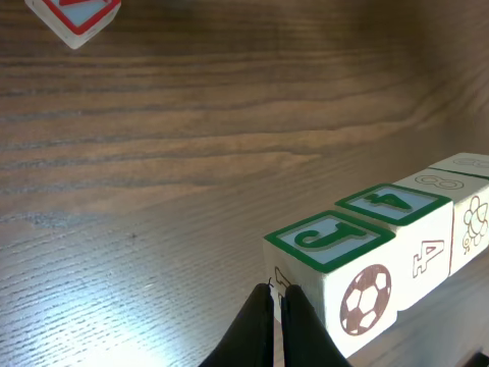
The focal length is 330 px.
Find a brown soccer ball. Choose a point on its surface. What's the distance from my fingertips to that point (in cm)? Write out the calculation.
Where the fingertips would meet: pixel (275, 301), depth ≈ 9.5 cm
Brown soccer ball: pixel (365, 300), depth ≈ 9.3 cm
Forward = object depth − fingertip depth = 9.3 − 9.5 = -0.2 cm
Right of the fingertips ≈ 2.5 cm
Down from the fingertips ≈ -0.1 cm
Total distance = √(forward² + right² + down²) = √((-0.2)² + 2.5² + (-0.1)²) = 2.5 cm
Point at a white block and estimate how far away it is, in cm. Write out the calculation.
Location: (467, 189)
Opposite edges: (437, 170), (484, 249)
Size in the image = √((484 − 437)² + (249 − 170)²) = 92 px
Actual size ≈ 3.7 cm
Depth = focal length × actual size / size in the image = 330 × 3.7 / 92 = 13.3 cm
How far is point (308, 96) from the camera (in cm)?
27.6
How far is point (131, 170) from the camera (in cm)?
20.5
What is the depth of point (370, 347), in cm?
36.3
